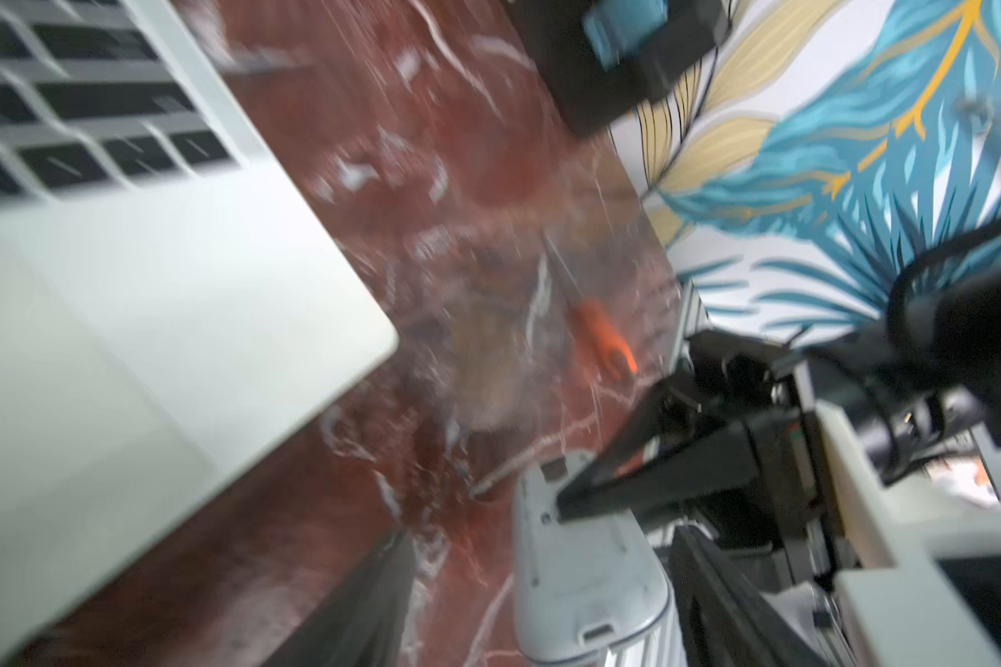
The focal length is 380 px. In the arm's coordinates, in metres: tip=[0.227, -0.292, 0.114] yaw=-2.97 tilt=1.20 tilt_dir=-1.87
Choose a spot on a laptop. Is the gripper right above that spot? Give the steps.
Laptop: pixel (175, 282)
Spot straight below the gripper: (346, 545)
Error right in the picture ≈ -0.083 m
Error up in the picture ≈ 0.073 m
Picture right, in the arm's axes = (cos(yaw), sin(yaw)) = (cos(-2.97), sin(-2.97)) = (-0.985, -0.171)
Picture up, in the arm's axes = (-sin(yaw), cos(yaw)) = (0.171, -0.985)
Move = error right × picture right + error up × picture up = -0.083 × (-0.985, -0.171) + 0.073 × (0.171, -0.985) = (0.094, -0.058) m
Target = tip + move = (0.227, -0.292) + (0.094, -0.058) = (0.321, -0.350) m
Length of the move = √(0.094² + (-0.058)²) = 0.110 m
Lined up (within 0.02 m)? 0.110 ≥ 0.02, so no
